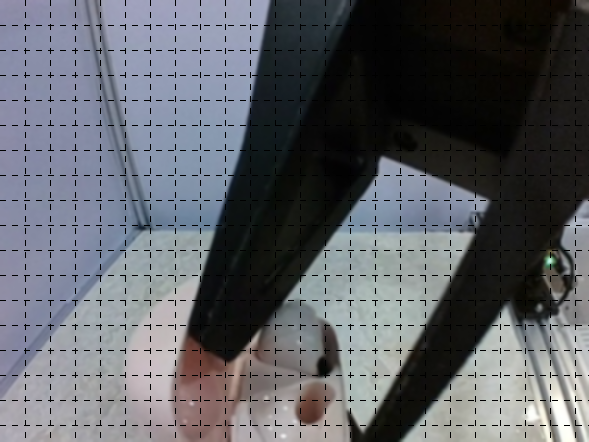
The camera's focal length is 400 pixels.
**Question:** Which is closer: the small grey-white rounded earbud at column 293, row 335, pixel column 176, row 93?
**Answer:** The small grey-white rounded earbud at column 293, row 335.

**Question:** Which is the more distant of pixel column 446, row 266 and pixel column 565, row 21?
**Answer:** Pixel column 446, row 266.

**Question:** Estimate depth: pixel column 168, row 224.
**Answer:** 90.4 centimetres.

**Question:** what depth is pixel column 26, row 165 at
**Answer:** 55.1 centimetres.

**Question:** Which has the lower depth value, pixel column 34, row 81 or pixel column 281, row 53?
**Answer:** Pixel column 281, row 53.

